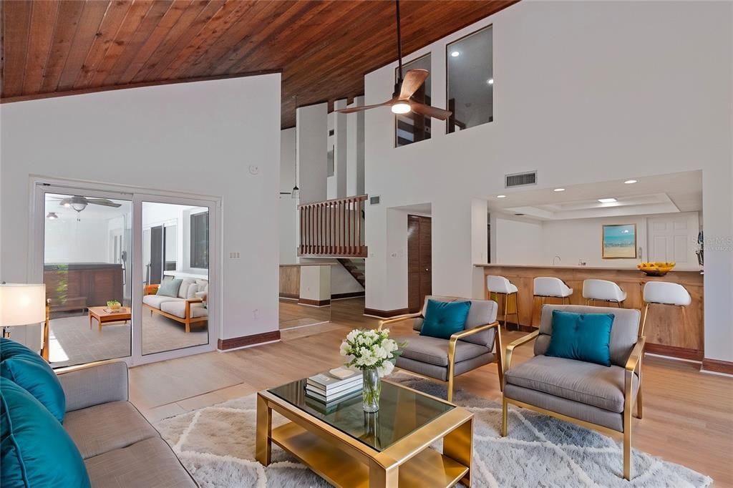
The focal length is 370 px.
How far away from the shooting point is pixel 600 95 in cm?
492

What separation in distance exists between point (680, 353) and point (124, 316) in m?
6.70

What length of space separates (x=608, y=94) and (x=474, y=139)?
191cm

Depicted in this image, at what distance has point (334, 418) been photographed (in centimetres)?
210

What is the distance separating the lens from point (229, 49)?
168 inches

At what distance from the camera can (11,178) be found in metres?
3.53

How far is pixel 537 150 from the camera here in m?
5.46

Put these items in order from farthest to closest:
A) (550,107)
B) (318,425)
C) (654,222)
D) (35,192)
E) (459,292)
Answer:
(654,222) → (459,292) → (550,107) → (35,192) → (318,425)

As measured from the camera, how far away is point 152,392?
3.59 metres

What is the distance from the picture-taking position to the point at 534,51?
553cm

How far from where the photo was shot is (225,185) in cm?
509

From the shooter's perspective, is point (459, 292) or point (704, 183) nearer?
point (704, 183)

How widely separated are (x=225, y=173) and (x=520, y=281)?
4814mm

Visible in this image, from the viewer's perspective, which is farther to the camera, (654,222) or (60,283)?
(654,222)

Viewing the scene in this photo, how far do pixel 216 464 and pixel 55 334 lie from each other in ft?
9.46

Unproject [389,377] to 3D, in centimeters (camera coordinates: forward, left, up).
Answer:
(395, -24, -141)

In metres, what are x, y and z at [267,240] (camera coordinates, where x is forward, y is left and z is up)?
(5.52, 1.47, 0.06)

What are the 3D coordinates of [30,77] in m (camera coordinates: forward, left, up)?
(3.16, 2.85, 1.41)

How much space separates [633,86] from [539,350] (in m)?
3.77

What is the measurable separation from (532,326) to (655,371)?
193 centimetres

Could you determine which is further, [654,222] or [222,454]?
[654,222]

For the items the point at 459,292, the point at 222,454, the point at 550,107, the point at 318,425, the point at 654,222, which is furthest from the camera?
the point at 654,222

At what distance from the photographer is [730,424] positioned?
2.88m
